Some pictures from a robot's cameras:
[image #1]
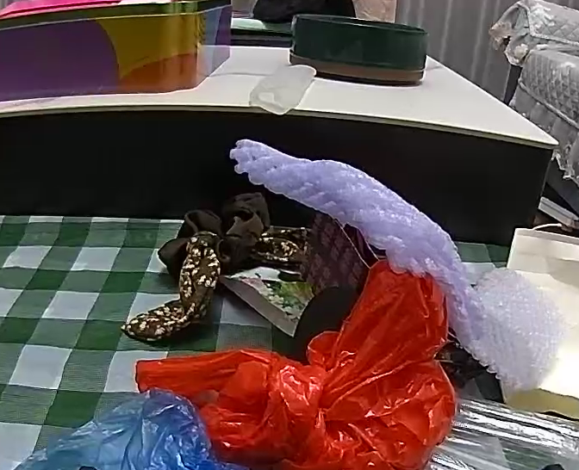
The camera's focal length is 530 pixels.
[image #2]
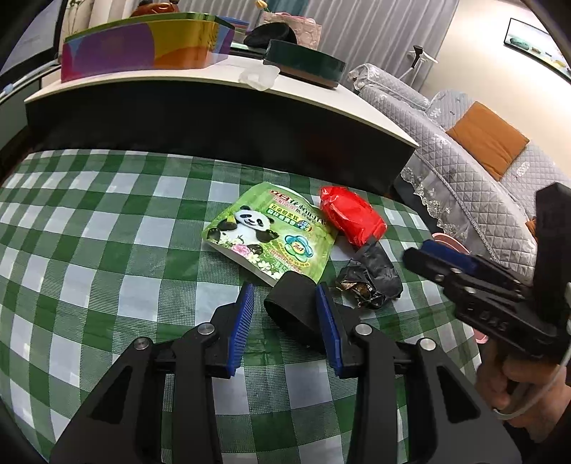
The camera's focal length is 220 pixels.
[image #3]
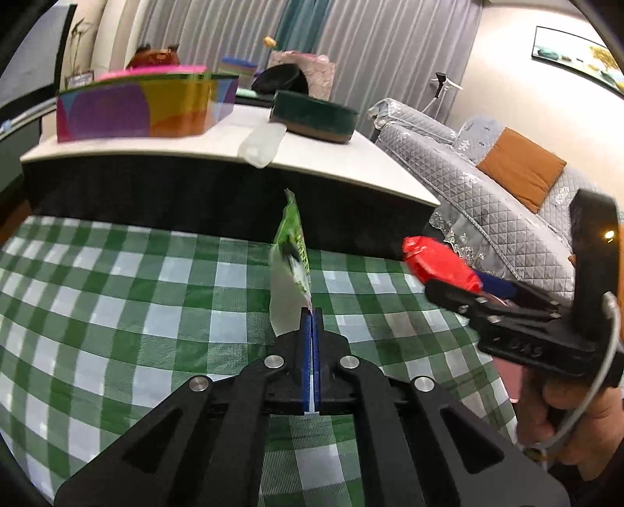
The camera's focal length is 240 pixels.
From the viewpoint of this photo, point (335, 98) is 173 centimetres away.
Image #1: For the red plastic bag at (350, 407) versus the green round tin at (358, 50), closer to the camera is the red plastic bag.
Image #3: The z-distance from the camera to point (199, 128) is 22 centimetres.
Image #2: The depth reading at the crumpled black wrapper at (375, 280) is 17 centimetres.
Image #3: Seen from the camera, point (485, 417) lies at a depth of 16 centimetres.
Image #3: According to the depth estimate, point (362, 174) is 26 centimetres from the camera.
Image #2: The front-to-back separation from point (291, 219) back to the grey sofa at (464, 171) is 38 centimetres.
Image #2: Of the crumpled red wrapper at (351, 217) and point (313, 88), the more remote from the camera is point (313, 88).
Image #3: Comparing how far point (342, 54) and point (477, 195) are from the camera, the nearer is point (477, 195).
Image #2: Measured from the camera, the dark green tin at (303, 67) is 27 centimetres away.
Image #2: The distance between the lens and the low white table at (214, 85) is 17 centimetres.
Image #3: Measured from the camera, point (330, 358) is 9 centimetres away.
